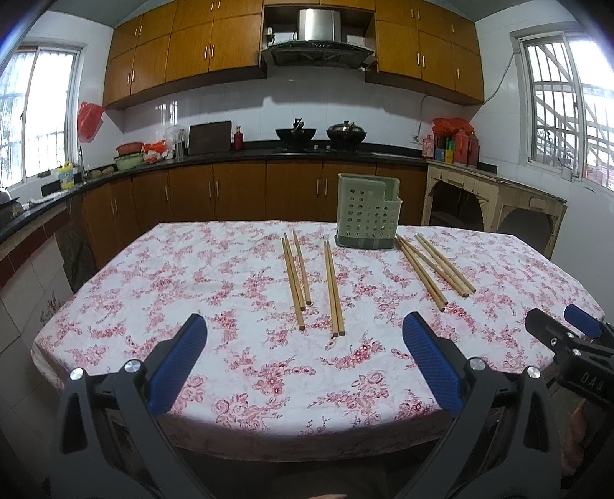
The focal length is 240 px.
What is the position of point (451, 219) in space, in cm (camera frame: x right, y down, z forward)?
(93.6, -19.9, 130.8)

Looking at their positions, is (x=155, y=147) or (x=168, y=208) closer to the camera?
(x=168, y=208)

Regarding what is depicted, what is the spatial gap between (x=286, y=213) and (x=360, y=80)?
56.66 inches

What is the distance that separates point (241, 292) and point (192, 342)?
0.25 m

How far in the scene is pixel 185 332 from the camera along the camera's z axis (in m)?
0.09

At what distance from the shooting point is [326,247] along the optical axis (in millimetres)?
482

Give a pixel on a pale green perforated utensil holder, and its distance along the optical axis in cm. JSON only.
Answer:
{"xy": [368, 211], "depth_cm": 45.2}

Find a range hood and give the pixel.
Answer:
(319, 42)

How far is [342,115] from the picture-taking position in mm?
1849

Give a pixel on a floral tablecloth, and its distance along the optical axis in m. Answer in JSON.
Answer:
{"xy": [192, 269], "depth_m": 0.389}

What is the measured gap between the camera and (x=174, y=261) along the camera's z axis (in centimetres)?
40.9

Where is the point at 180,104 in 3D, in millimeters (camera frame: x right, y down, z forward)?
(-1224, -1412, 1723)

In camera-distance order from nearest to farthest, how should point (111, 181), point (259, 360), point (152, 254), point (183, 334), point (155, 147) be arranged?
point (183, 334), point (259, 360), point (152, 254), point (111, 181), point (155, 147)

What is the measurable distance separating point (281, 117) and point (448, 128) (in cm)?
154.8

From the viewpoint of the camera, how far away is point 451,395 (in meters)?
0.06

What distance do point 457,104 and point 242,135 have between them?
7.259ft

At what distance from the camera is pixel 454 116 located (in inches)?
70.77

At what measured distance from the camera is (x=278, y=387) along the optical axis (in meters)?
0.20

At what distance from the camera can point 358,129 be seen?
1595 mm

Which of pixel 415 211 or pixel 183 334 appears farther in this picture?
pixel 415 211
